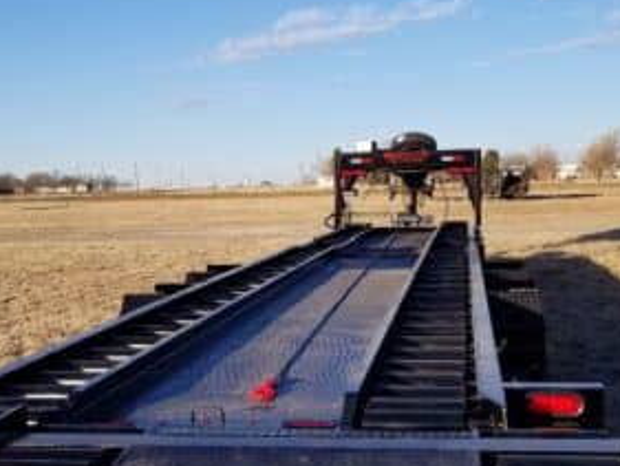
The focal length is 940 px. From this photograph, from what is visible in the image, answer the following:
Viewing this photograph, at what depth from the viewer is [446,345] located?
4536 mm

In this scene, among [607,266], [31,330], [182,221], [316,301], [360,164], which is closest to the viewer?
[316,301]

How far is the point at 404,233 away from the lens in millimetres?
11761

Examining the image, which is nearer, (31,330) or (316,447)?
(316,447)

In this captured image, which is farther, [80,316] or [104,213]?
[104,213]

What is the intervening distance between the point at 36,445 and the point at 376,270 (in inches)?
208

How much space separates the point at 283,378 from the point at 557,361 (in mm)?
4359

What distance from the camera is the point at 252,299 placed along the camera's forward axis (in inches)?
245

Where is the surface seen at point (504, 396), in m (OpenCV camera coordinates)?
(0.65, 0.55, 3.20)

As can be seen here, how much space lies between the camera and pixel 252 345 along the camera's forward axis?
4853 millimetres

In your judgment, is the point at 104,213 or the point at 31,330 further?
the point at 104,213

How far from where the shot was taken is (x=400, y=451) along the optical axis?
2.69 meters

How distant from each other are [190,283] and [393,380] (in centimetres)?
358

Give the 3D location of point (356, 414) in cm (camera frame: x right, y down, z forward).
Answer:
(16, 62, 323)

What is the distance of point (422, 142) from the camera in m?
12.5

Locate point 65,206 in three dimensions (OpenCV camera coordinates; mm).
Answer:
(-14600, -1576, 55305)

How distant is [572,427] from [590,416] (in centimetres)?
7

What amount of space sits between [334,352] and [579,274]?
422 inches

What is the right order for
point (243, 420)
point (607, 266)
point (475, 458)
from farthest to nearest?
point (607, 266) > point (243, 420) > point (475, 458)

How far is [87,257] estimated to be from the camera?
18.2 meters

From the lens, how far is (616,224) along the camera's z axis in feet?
89.1

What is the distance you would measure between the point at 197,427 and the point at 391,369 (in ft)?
3.46

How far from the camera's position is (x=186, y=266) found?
16.4 m
